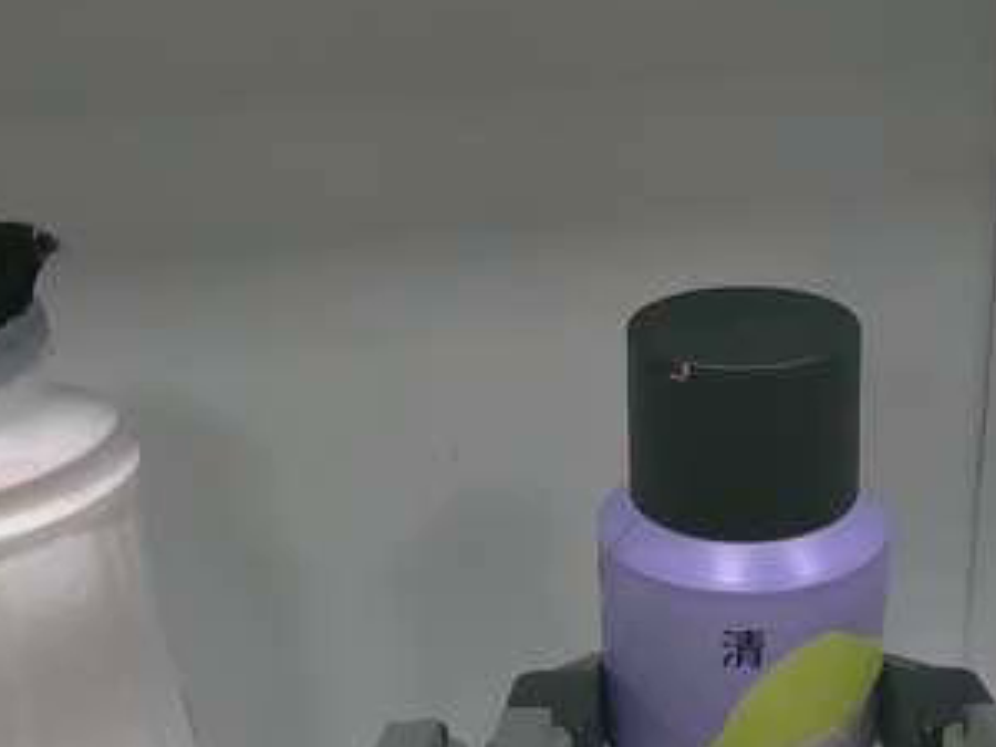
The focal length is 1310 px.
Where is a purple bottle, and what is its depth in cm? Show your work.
Location: (742, 539)
Opposite edges: (602, 551), (888, 551)
Apparent size = 888 - 602 = 286 px
Real size ~ 4.1 cm
Distance = focal length * real size / apparent size = 1310 * 4.1 / 286 = 18.8 cm
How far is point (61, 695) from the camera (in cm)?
17.8
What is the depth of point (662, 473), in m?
0.181
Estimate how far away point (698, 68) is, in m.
0.251
